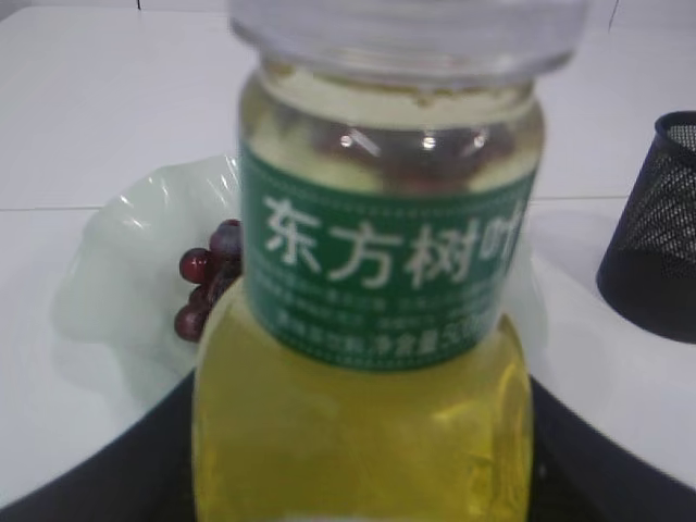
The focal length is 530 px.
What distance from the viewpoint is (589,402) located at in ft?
0.841

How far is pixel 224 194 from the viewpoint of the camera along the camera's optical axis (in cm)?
31.9

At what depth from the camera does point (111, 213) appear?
26.8cm

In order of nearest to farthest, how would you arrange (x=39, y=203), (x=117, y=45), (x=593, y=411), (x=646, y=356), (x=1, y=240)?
(x=593, y=411), (x=646, y=356), (x=1, y=240), (x=39, y=203), (x=117, y=45)

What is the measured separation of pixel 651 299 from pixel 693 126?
10.2 cm

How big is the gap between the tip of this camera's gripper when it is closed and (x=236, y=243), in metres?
0.167

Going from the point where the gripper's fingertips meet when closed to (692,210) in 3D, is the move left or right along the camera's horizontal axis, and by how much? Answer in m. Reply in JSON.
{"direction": "right", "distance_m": 0.165}

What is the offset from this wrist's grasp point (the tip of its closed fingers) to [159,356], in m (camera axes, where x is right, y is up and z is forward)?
(-0.080, -0.015, 0.102)

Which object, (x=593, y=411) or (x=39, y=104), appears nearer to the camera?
(x=593, y=411)

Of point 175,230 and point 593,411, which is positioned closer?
point 593,411

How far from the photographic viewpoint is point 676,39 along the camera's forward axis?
0.898m

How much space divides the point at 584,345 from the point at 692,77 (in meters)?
0.606

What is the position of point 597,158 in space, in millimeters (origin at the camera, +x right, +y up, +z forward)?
(226, 78, 490)

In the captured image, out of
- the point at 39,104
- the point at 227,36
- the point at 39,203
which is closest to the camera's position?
the point at 39,203

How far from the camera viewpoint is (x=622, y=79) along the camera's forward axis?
0.689m

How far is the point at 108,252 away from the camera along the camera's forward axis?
251 mm

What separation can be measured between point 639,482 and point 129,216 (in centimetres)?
25.6

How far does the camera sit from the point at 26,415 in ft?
0.758

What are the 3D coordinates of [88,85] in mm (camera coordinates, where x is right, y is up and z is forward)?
(-268, 163, 558)

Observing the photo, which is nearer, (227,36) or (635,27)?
(227,36)

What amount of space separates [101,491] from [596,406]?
24.3 centimetres

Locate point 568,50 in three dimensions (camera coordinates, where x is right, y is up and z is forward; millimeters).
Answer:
(320, 281, 786)

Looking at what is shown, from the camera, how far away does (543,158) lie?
1.568 feet

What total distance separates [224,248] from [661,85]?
0.648 metres

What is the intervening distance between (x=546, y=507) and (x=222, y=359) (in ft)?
0.211

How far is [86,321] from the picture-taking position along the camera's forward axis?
21.1 centimetres

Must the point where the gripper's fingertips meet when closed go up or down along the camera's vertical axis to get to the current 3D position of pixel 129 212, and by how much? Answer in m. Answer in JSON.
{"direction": "up", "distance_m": 0.048}
